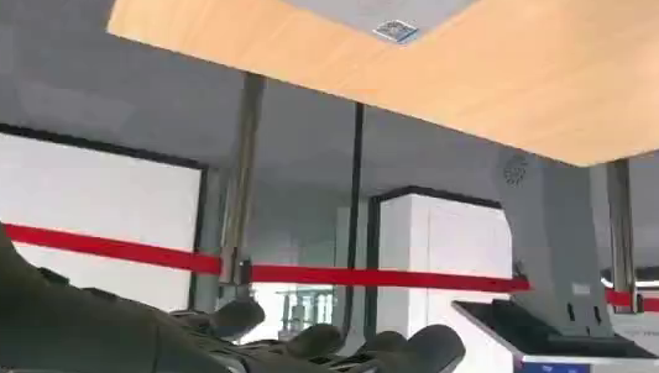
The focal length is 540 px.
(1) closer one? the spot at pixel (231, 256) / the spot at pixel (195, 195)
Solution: The spot at pixel (231, 256).
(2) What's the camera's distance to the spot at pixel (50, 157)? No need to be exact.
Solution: Approx. 3.4 m.
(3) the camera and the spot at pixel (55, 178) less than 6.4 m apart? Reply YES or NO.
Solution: YES.
